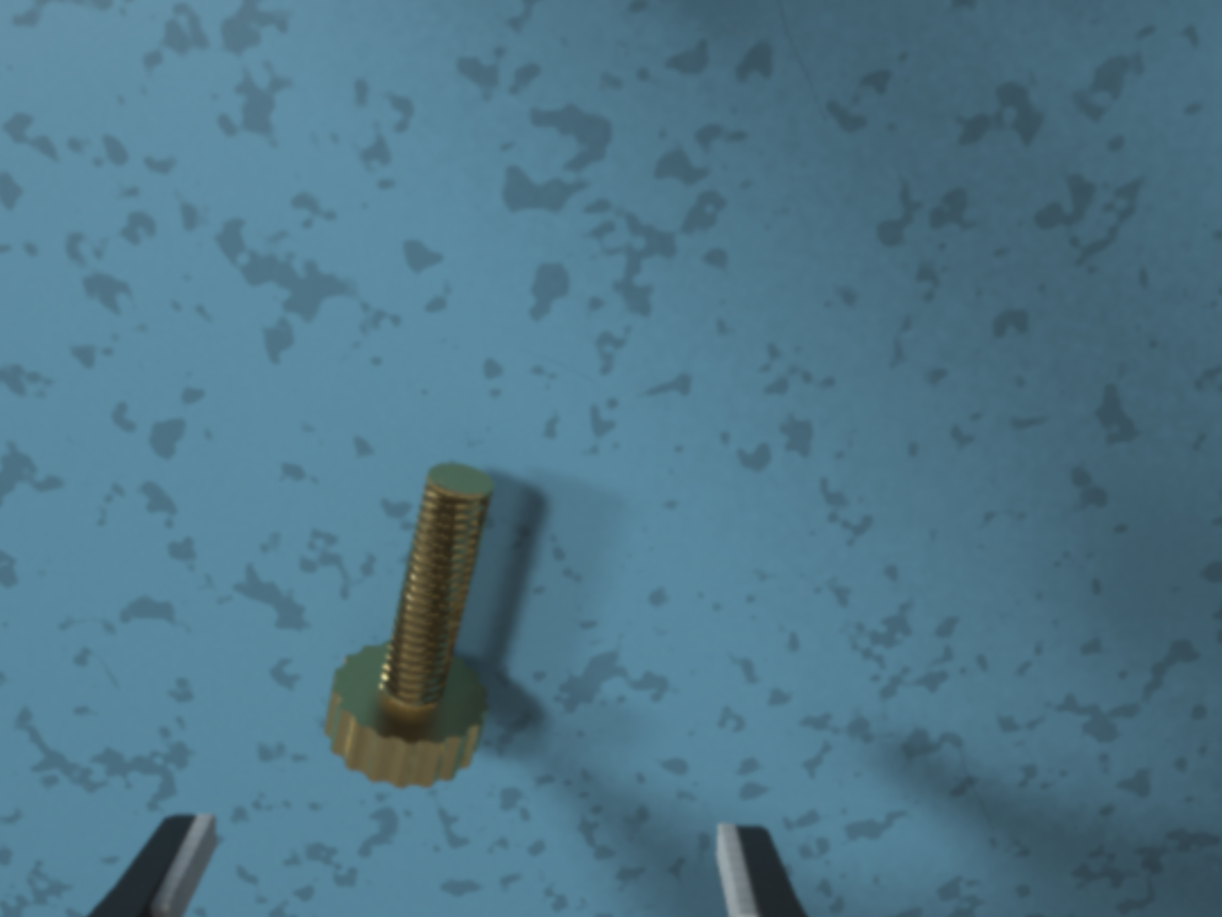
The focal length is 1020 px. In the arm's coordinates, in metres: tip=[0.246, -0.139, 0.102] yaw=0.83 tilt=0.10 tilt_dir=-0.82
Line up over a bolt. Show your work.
Bolt: pixel (415, 691)
Going straight down, the gripper lands at: (503, 555)
Gap right in the image ≈ -0.013 m
Gap up in the image ≈ -0.016 m
Image right, in the arm's axes = (cos(yaw), sin(yaw)) = (cos(0.83), sin(0.83)) = (0.675, 0.738)
Image up, in the arm's axes = (-sin(yaw), cos(yaw)) = (-0.738, 0.675)
Move = gap right × image right + gap up × image up = -0.013 × (0.675, 0.738) + (-0.016) × (-0.738, 0.675) = (0.003, -0.020) m
Target = tip + move = (0.246, -0.139) + (0.003, -0.020) = (0.249, -0.159) m
Length of the move = √(0.003² + (-0.020)²) = 0.02022 m
Lined up already (within 0.02 m)? 0.02022 ≥ 0.02, so no
